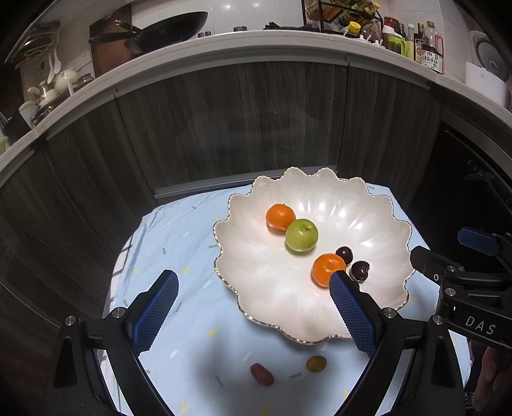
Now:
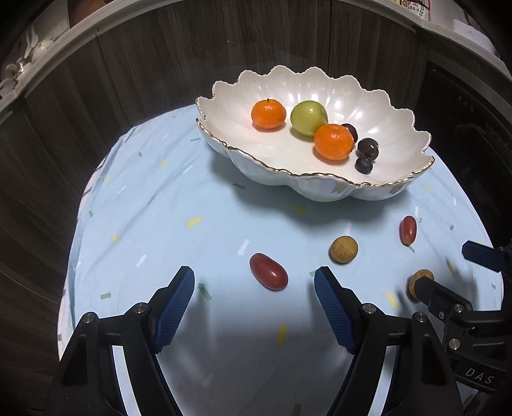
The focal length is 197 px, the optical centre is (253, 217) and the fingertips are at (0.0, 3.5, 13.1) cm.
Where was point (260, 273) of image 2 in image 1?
[256, 375]
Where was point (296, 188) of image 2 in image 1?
[285, 332]
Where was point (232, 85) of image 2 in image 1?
[247, 196]
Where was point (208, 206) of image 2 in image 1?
[223, 322]
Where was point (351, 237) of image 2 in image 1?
[323, 357]
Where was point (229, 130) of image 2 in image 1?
[240, 249]
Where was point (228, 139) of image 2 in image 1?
[237, 263]
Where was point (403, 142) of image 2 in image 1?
[393, 263]
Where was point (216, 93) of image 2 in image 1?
[231, 209]
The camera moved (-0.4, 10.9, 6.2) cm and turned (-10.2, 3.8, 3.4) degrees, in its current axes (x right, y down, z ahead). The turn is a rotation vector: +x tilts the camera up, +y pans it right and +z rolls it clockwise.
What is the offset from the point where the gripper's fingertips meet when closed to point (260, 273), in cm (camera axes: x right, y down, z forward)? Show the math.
In image 1: (256, 375)
Lens distortion: too large to triangulate
Depth by eye ≈ 14.0 cm
Right of the camera ≈ 0.6 cm
Down from the camera ≈ 4.1 cm
From the fingertips = (right, down, depth) - fingertips = (0.6, 4.1, 14.0) - (0.0, 3.5, 13.1) = (0.6, 0.6, 0.9) cm
Between the fingers? maybe
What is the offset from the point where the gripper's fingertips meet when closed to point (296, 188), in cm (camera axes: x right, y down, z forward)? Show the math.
In image 1: (285, 332)
Lens distortion: too large to triangulate
Depth by eye ≈ 14.4 cm
Right of the camera = (x - centre x) × depth / focal length = (296 - 253) × 14.4 / 197 = 3.1 cm
Down from the camera = (y - centre y) × depth / focal length = (188 - 217) × 14.4 / 197 = -2.1 cm
From the fingertips = (right, down, depth) - fingertips = (3.1, -2.1, 14.4) - (0.0, 3.5, 13.1) = (3.1, -5.6, 1.3) cm
Between the fingers? no
